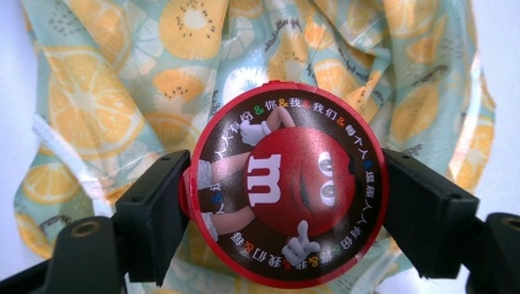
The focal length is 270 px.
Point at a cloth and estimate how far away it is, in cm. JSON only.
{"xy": [146, 61], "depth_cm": 15.6}
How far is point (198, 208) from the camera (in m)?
0.080
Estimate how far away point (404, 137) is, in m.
0.158
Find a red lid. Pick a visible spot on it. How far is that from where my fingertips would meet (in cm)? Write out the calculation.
Where the fingertips would meet: at (280, 167), depth ~ 11.2 cm
Red lid: at (290, 180), depth ~ 8.2 cm
Forward = object depth - fingertip depth = 8.2 - 11.2 = -3.0 cm
Right of the fingertips ~ 0.1 cm
Down from the fingertips ~ 0.2 cm
Straight-line distance = sqrt(forward**2 + right**2 + down**2) = sqrt((-3.0)**2 + 0.1**2 + 0.2**2) = 3.0 cm
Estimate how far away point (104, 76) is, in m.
0.120
